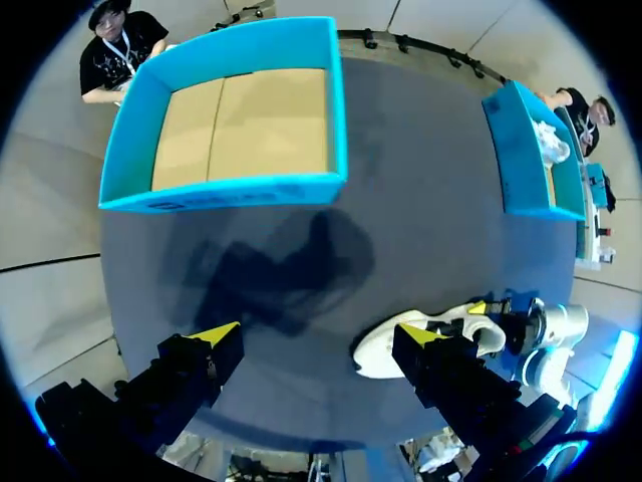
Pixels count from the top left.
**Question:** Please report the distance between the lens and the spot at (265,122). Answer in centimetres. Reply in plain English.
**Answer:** The z-distance from the camera to the spot at (265,122) is 32.3 cm.

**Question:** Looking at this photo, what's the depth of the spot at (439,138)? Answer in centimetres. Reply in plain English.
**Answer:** The z-distance from the camera to the spot at (439,138) is 33.7 cm.

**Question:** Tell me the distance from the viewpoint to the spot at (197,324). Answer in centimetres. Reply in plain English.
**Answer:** The distance from the camera to the spot at (197,324) is 34.6 cm.

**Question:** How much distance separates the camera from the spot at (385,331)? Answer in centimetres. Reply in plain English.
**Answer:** The spot at (385,331) sits 31.8 cm from the camera.

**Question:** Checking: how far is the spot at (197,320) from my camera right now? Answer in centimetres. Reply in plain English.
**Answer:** The spot at (197,320) appears at a camera distance of 34.6 cm.

